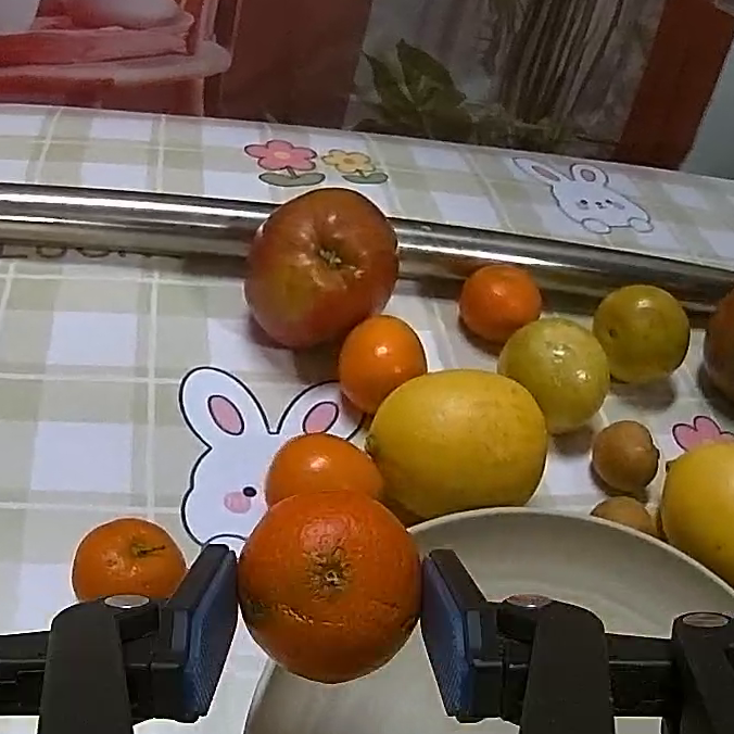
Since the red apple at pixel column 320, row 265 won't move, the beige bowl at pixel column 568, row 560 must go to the left in the image to meet it.
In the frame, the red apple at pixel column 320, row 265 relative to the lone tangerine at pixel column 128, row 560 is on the right.
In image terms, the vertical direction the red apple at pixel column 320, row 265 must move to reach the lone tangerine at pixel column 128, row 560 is down.
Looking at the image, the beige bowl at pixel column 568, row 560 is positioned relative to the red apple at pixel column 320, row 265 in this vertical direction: down.
